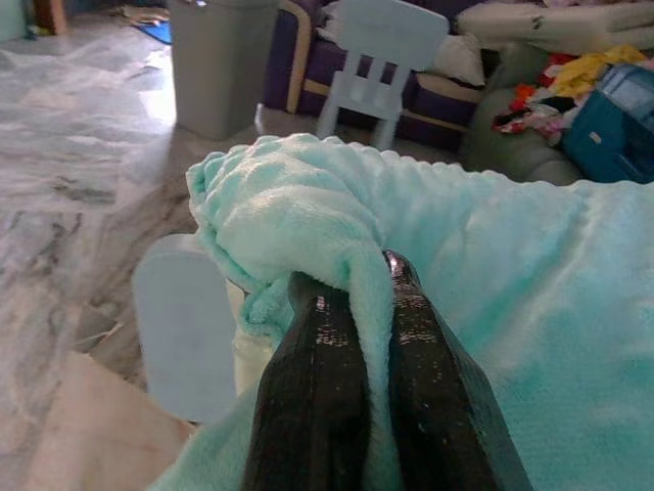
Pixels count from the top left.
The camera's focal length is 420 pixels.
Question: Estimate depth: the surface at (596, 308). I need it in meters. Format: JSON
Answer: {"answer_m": 0.115}

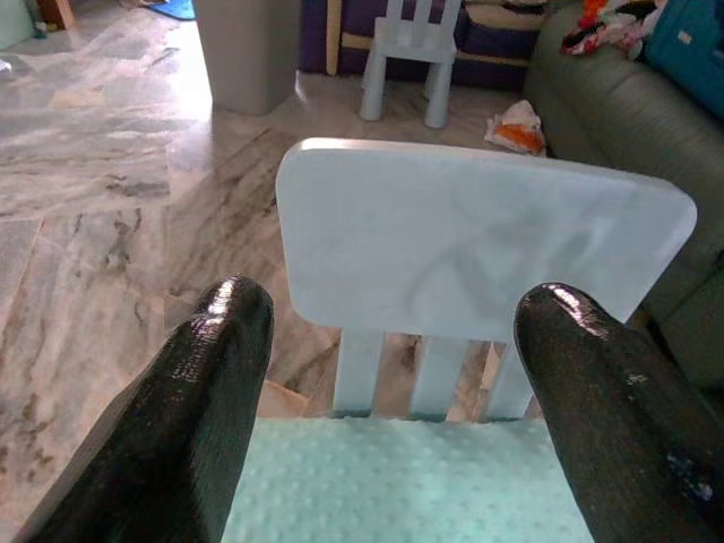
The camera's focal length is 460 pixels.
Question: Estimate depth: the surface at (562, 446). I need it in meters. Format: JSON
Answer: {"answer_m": 0.085}

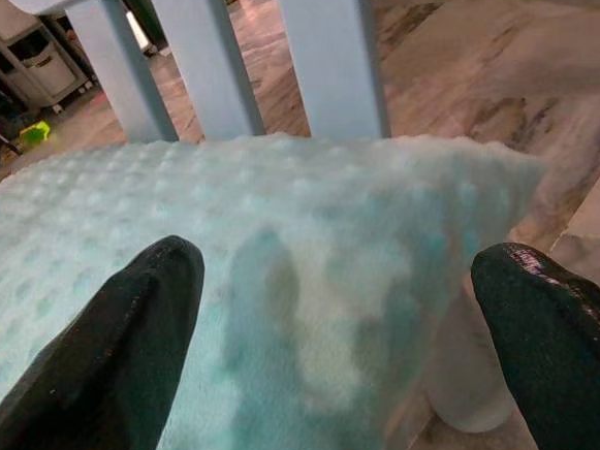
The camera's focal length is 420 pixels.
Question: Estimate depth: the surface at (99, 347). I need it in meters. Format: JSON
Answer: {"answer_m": 0.062}

